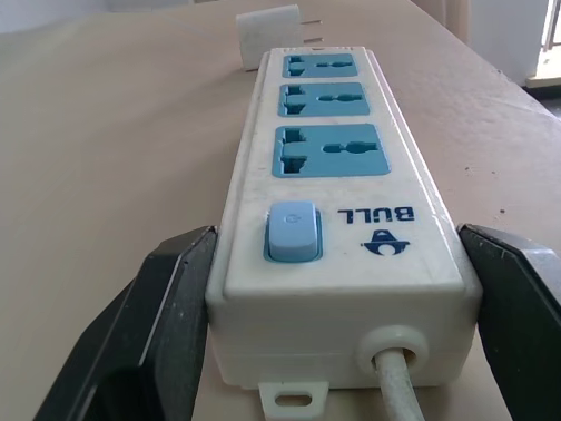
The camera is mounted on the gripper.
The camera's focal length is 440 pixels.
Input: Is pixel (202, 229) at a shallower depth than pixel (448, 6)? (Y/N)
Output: Y
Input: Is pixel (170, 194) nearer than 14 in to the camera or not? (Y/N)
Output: Y
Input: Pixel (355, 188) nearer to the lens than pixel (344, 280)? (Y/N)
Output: N
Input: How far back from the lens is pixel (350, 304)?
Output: 3.5 in
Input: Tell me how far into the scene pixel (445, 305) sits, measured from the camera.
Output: 3.5 in
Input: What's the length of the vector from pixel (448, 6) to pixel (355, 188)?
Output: 51.3 in
